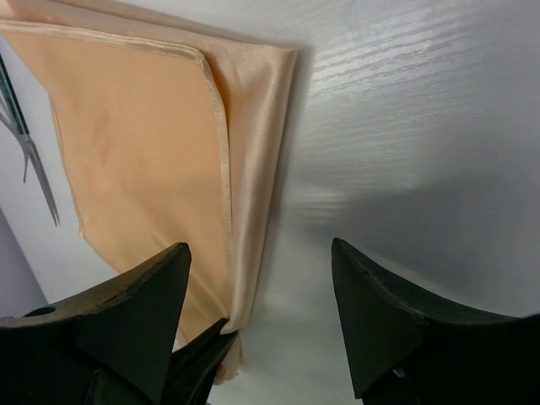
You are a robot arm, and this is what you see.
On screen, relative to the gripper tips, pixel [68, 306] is lower.
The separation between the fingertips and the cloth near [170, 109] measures 0.106 m.
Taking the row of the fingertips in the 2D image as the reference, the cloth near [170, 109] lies above it.
